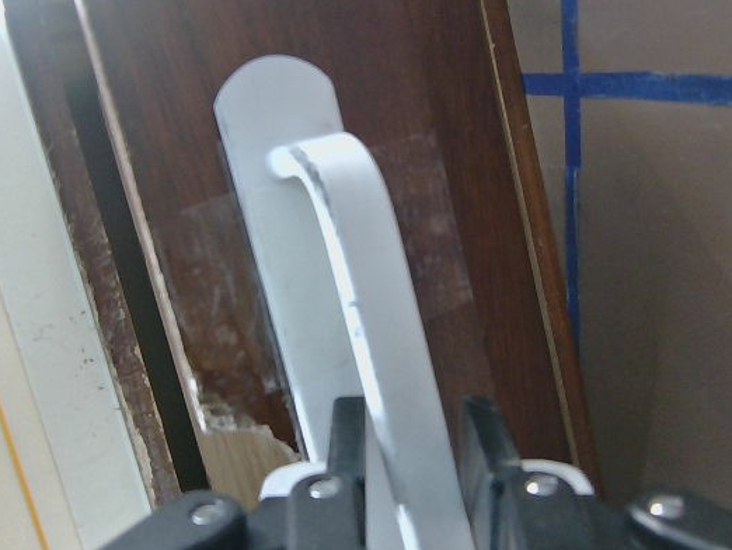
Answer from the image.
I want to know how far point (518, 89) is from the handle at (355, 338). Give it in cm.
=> around 20.8 centimetres
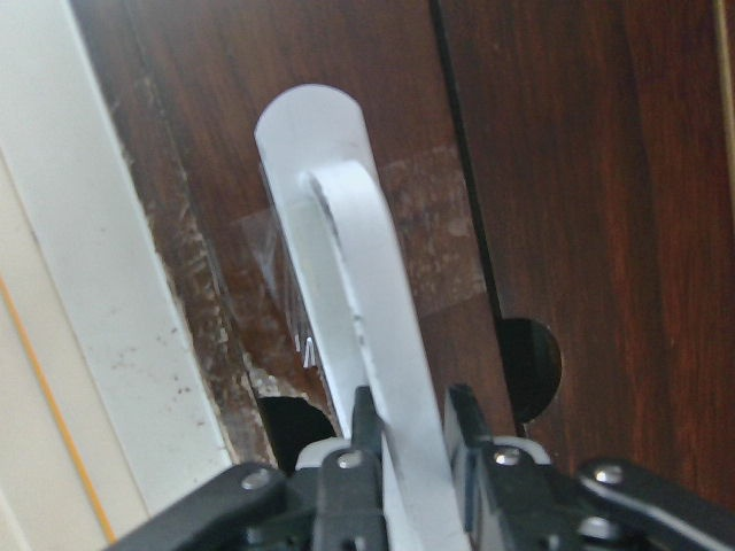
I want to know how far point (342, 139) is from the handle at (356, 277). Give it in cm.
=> around 4.1 centimetres
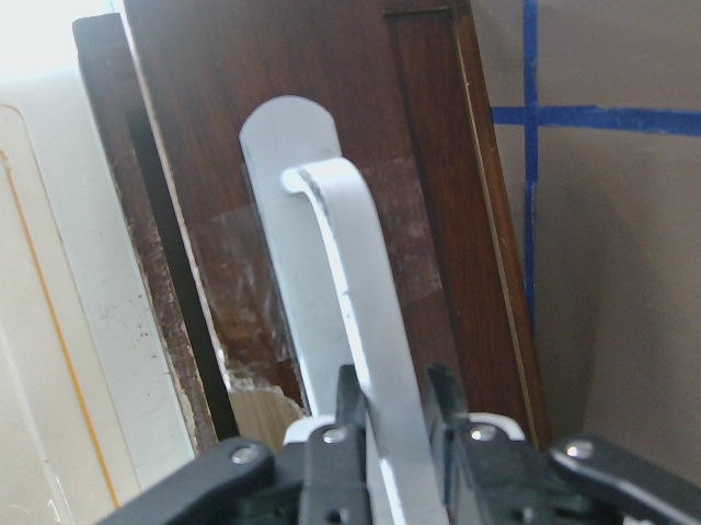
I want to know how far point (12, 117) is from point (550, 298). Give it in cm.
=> around 27.9 centimetres
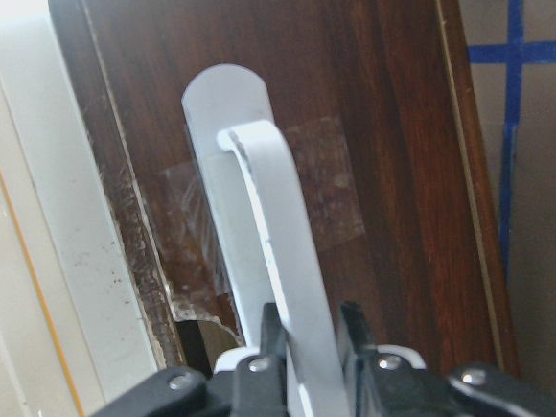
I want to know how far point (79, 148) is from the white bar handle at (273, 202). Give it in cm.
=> around 11.7 centimetres
